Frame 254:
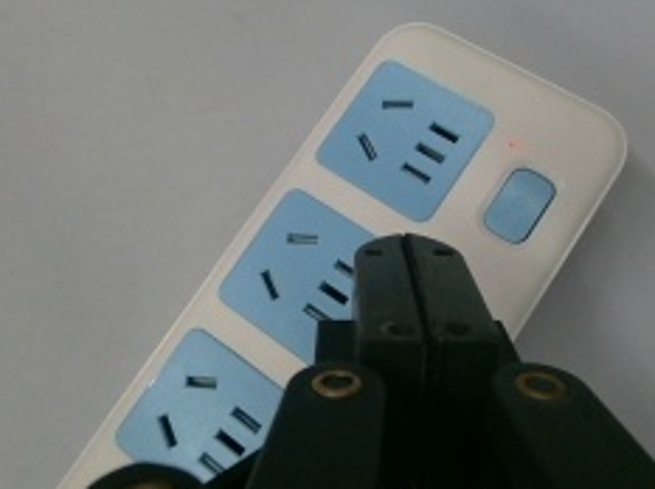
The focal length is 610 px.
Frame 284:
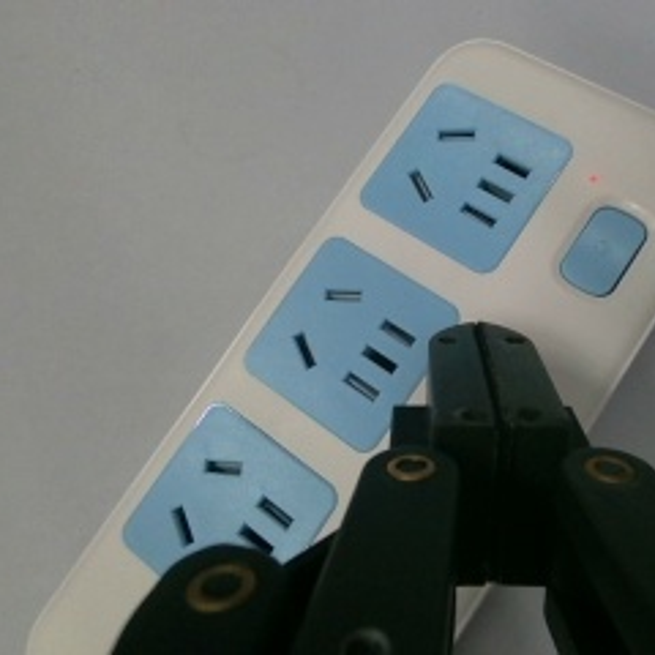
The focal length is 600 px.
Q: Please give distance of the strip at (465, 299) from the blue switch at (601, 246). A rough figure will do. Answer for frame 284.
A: Going straight from the strip at (465, 299) to the blue switch at (601, 246) covers 0.03 m.
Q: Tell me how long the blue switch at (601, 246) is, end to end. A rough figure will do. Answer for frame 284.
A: The estimate for the length of the blue switch at (601, 246) is 0.02 m.
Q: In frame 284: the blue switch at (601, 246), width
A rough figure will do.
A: Width-wise, the blue switch at (601, 246) comes in at 0.01 m.
